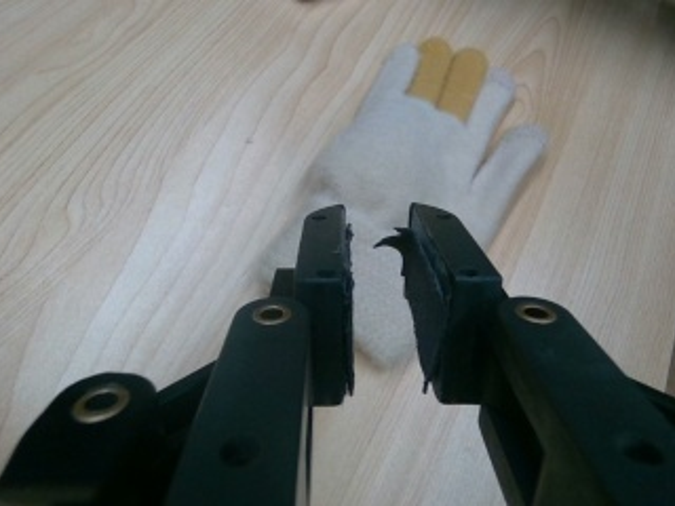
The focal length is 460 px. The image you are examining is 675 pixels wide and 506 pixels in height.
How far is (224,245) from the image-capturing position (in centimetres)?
21.7

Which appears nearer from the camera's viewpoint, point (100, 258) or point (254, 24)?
point (100, 258)

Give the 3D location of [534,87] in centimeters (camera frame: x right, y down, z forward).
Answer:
(12.4, -10.4, 28.4)

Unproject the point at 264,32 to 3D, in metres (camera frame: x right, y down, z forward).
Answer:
(-0.045, -0.136, 0.282)

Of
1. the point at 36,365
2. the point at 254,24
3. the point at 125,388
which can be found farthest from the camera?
the point at 254,24

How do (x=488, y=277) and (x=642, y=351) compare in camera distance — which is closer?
(x=488, y=277)

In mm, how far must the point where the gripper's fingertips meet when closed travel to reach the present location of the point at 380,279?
101

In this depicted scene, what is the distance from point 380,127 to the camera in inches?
9.81

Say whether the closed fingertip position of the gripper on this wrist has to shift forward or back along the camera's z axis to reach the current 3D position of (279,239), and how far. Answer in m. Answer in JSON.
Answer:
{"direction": "forward", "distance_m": 0.107}

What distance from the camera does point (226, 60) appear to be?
0.27m

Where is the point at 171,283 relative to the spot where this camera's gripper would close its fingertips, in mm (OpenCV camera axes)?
(-86, 12, 95)

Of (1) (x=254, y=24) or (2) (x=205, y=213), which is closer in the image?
(2) (x=205, y=213)

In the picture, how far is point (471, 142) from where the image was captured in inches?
10.07

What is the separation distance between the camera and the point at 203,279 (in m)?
0.21

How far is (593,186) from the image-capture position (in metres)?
0.25

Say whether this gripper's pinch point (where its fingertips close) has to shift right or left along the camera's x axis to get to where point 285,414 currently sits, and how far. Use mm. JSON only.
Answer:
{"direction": "left", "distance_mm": 19}

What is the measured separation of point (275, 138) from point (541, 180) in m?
0.15

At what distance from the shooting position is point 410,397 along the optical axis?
19.5 cm

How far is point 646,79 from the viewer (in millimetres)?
298

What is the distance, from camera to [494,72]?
0.28 m

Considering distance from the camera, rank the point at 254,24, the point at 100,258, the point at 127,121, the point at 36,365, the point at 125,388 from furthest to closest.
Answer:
the point at 254,24
the point at 127,121
the point at 100,258
the point at 36,365
the point at 125,388

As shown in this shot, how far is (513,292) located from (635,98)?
6.85 inches

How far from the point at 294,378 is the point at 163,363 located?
14.6 centimetres

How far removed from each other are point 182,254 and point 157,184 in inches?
1.63

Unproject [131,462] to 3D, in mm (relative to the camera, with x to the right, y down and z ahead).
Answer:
(-25, 25, 55)

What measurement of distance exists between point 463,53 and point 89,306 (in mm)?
249

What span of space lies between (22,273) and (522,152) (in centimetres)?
25.6
